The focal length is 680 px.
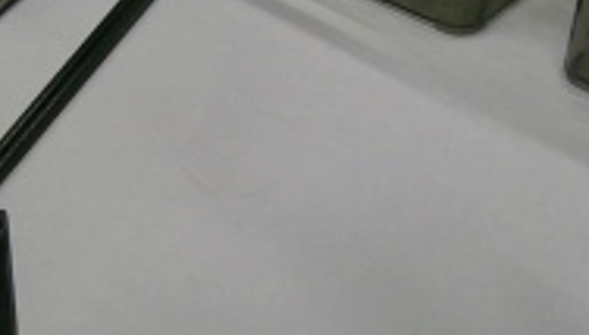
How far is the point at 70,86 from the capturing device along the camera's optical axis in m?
0.256

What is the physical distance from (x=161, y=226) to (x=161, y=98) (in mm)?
61

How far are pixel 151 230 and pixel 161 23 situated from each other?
11.2 centimetres

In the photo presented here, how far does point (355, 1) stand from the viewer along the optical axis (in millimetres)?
275

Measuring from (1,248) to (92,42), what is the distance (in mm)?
213

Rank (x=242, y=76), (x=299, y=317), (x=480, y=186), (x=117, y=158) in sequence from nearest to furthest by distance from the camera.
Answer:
(x=299, y=317) → (x=480, y=186) → (x=117, y=158) → (x=242, y=76)

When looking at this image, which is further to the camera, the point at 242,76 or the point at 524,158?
the point at 242,76

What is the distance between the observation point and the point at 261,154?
8.68 inches

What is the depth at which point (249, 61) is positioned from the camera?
10.09 inches

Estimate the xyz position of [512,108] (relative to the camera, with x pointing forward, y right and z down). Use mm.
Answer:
(222, 70, -19)

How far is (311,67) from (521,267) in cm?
10.7

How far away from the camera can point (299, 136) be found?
225 millimetres

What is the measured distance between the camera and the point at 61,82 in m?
0.257

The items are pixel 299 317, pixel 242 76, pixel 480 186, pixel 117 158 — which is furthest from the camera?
pixel 242 76

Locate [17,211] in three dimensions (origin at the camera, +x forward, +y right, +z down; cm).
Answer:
(21.5, -8.9, 1.4)

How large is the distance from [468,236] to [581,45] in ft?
0.258

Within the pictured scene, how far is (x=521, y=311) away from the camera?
17.0 cm

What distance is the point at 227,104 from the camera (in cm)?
24.0

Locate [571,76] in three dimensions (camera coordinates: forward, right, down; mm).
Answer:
(229, 91, -30)

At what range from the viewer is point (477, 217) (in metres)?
0.192

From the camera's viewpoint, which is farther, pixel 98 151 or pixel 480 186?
pixel 98 151

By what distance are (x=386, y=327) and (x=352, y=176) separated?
5.3 centimetres

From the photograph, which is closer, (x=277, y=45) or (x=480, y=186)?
(x=480, y=186)
